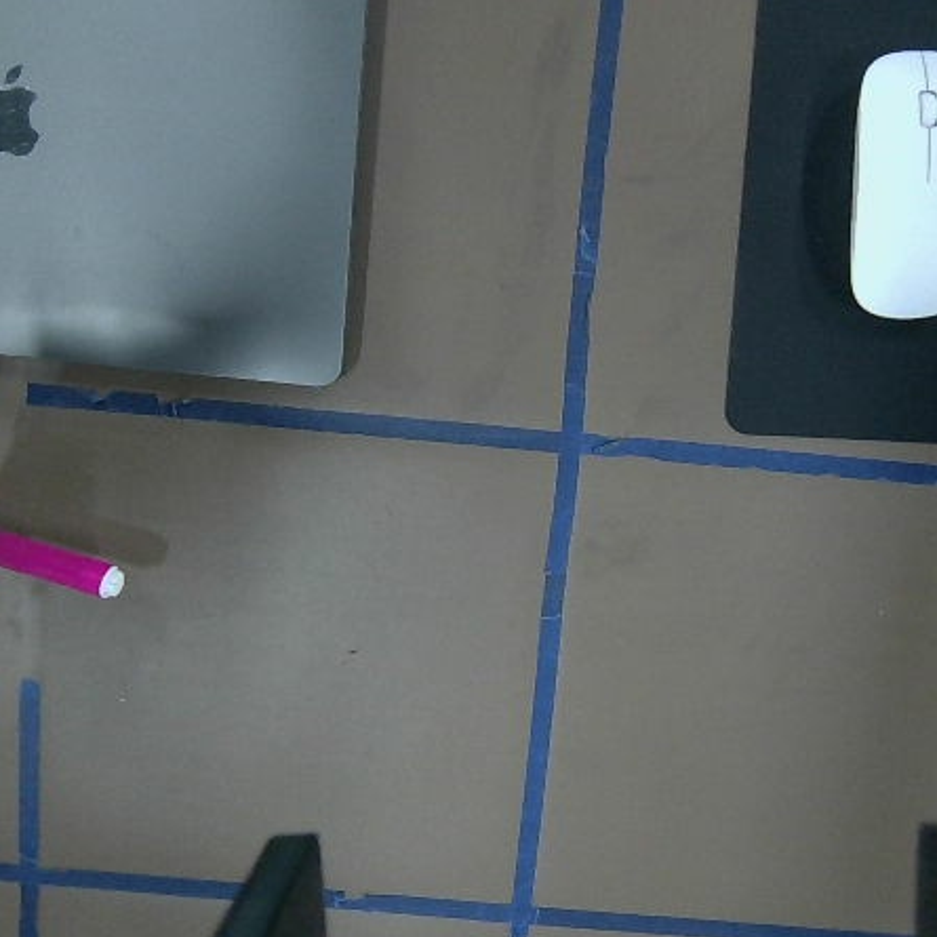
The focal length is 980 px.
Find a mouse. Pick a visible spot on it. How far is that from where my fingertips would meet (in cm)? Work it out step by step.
Where the fingertips would meet: pixel (613, 851), depth ≈ 16.0 cm
Mouse: pixel (923, 121), depth ≈ 41.5 cm
Forward = object depth − fingertip depth = 41.5 − 16.0 = 25.5 cm
Right of the fingertips ≈ 15.0 cm
Down from the fingertips ≈ -21.8 cm
Straight-line distance = √(forward² + right² + down²) = √(25.5² + 15.0² + (-21.8)²) = 36.7 cm
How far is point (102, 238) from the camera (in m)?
0.434
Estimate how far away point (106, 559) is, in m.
0.463
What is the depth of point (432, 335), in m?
0.448
